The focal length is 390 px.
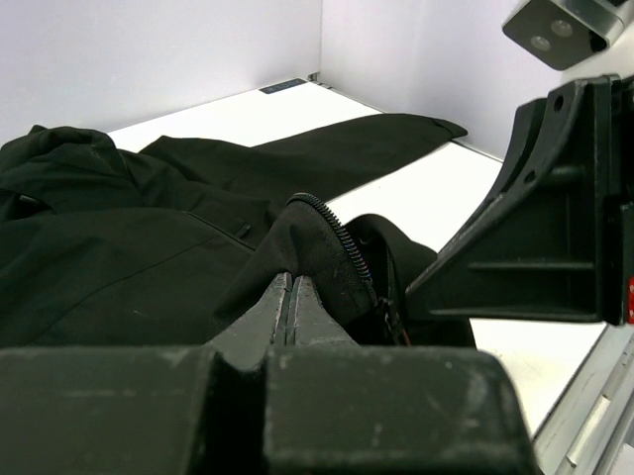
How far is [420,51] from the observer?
2.234 feet

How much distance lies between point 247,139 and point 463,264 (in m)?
0.52

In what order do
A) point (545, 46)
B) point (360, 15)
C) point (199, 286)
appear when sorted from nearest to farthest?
point (545, 46) < point (199, 286) < point (360, 15)

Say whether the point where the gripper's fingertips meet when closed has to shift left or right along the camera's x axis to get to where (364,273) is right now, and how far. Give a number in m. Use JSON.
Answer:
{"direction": "right", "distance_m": 0.027}

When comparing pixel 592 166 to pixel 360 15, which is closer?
pixel 592 166

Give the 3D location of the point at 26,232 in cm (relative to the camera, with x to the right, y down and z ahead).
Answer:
(-21.1, -0.7, 28.7)

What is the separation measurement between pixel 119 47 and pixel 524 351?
670 millimetres

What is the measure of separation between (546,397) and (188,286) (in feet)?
1.01

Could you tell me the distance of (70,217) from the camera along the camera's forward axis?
30.3 centimetres

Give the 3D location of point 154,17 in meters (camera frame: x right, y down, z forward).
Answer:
(-0.241, -0.347, 0.596)

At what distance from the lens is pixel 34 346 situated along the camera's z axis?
10.45 inches

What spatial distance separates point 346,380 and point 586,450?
0.36m

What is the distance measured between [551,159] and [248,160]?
0.41m

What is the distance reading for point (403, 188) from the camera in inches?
21.15

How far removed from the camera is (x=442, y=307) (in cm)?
18.2

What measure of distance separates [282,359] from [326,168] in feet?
1.68

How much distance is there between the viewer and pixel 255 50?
2.458ft

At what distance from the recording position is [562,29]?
0.573 ft

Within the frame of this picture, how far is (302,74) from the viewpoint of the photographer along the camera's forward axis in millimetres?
863

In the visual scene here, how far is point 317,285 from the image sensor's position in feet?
0.51

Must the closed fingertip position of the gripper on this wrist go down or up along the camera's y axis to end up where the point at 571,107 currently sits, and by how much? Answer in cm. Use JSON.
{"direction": "up", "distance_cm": 7.0}

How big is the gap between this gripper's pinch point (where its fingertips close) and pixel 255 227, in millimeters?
263

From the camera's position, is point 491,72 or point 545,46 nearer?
point 545,46

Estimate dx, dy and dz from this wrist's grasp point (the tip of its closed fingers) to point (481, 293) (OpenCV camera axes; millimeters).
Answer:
(85, 7, 29)

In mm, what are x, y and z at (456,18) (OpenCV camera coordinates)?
(233, -354, 611)

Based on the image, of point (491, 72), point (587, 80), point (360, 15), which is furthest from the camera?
point (360, 15)
